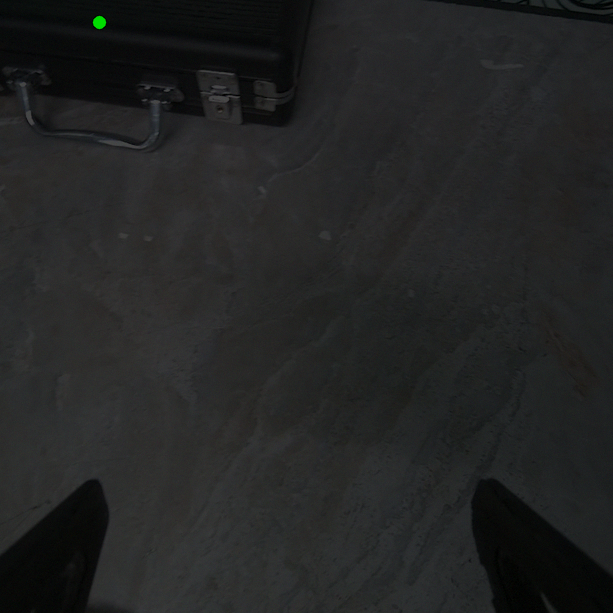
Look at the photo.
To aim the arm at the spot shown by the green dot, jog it 0.126 metres left and 0.131 metres up.
